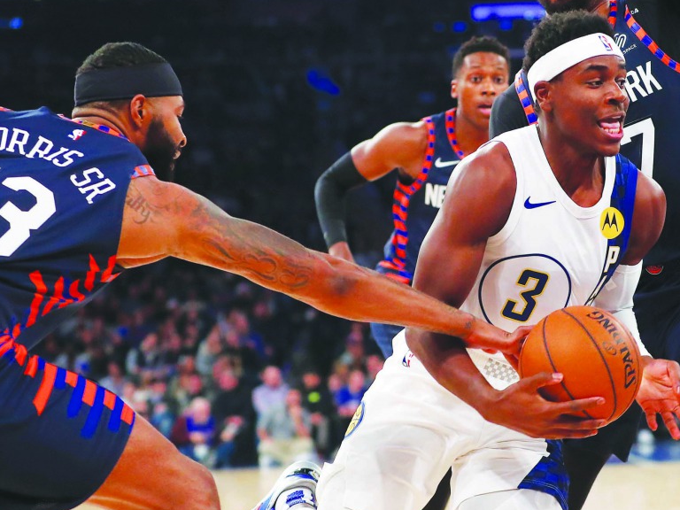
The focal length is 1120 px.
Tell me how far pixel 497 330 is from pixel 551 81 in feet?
2.85

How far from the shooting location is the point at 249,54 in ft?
66.2

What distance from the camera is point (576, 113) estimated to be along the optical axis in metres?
3.49

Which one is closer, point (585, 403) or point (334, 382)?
point (585, 403)

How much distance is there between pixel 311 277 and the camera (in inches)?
127

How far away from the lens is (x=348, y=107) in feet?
67.2

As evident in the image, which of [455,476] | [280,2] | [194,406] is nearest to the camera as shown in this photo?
[455,476]

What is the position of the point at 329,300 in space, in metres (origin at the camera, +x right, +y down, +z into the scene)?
(-0.03, 0.13, 3.24)

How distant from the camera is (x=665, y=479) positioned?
32.4 ft

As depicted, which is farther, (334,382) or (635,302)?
(334,382)

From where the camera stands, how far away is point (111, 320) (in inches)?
687

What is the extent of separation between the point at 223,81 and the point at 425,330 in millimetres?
18016

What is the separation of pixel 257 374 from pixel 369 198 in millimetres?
6044

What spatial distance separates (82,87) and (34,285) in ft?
2.67

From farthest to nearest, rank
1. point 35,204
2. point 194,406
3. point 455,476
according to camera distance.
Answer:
point 194,406
point 455,476
point 35,204

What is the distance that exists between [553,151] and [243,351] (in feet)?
37.9

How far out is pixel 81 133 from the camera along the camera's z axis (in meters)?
3.27

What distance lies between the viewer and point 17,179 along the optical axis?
123 inches

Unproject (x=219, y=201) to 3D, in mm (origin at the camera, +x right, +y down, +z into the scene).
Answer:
(-2152, -956, 19881)

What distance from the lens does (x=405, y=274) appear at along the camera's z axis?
6.56 m

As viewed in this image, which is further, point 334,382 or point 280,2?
point 280,2

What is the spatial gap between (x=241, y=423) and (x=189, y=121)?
8.70 metres

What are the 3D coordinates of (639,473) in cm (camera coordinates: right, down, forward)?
(282, 205, 1055)
